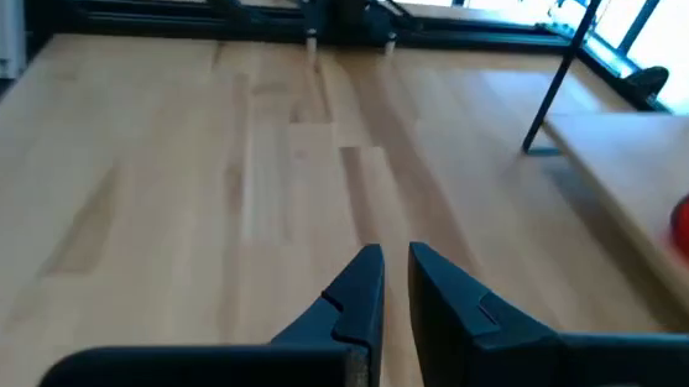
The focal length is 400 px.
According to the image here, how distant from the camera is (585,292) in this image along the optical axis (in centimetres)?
30.0

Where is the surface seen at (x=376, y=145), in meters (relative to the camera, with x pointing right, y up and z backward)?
(0.033, 0.048, -0.402)

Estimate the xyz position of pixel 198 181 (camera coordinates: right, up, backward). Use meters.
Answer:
(-0.122, 0.010, -0.340)

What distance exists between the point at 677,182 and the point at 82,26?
2.147 ft

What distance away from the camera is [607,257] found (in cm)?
32.7

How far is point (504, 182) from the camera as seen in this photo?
38.2cm

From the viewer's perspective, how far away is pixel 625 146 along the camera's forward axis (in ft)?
1.205

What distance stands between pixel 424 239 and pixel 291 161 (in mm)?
140

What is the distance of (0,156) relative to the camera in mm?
335

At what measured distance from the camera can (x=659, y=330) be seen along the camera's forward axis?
282 millimetres

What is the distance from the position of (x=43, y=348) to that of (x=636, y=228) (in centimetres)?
40.1

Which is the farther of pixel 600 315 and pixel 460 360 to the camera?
pixel 600 315

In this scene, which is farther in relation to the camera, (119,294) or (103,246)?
(103,246)

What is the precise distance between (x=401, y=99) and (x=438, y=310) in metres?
0.421

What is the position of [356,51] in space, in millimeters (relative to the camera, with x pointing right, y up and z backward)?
(17, 194, -546)

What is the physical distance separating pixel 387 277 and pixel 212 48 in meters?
0.378

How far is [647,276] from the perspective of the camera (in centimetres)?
31.7

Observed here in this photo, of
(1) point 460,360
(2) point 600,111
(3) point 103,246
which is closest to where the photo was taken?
(1) point 460,360

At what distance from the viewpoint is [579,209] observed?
0.366 m

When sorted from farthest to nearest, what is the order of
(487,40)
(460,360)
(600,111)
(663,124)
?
(487,40) > (600,111) > (663,124) > (460,360)

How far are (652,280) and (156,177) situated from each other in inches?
16.33

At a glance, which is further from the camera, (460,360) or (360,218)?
(360,218)

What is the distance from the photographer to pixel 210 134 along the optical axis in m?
0.386
